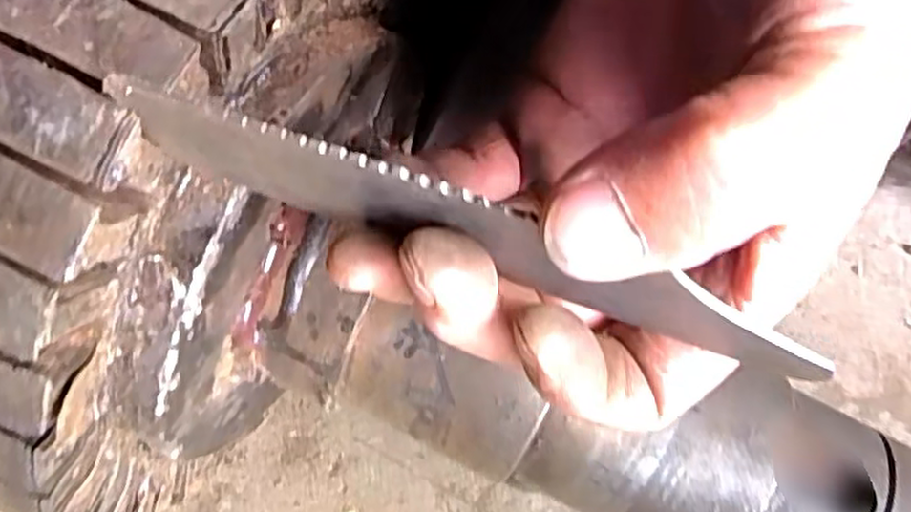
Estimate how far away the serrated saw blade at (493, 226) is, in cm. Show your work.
Edges: (125, 106), (820, 355)
Actual size ~ 15.2 cm
Size in the image = sqrt((820 - 125)**2 + (355 - 106)**2) = 738 px
Focal length ~ 730 px
Distance = focal length * actual size / size in the image = 730 * 15.2 / 738 = 15.0 cm
